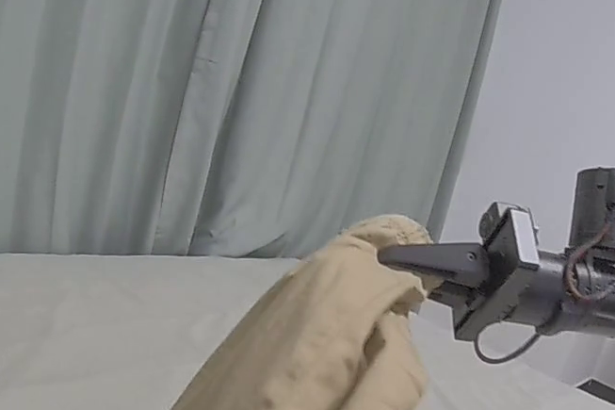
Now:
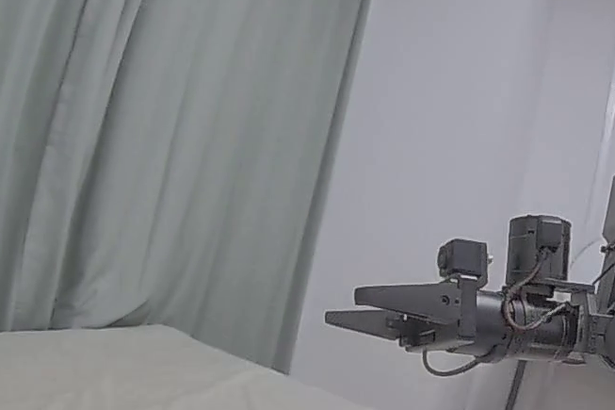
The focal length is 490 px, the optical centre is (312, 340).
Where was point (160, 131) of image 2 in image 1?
[304, 63]
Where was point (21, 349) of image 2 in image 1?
[161, 272]
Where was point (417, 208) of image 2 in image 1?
[561, 148]
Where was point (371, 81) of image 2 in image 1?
[515, 22]
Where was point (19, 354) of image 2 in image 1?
[160, 277]
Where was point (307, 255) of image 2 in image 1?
[443, 201]
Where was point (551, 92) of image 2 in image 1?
out of view
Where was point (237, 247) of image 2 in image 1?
[375, 187]
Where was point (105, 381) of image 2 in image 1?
[247, 306]
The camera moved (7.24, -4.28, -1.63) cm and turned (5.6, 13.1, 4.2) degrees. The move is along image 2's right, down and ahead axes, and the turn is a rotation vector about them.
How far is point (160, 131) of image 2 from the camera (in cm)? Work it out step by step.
In image 1: (304, 63)
Lens distortion: too large to triangulate
Estimated depth ~ 145.9 cm
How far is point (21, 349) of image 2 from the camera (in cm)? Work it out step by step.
In image 1: (161, 272)
Lens distortion: too large to triangulate
Estimated depth ~ 111.7 cm
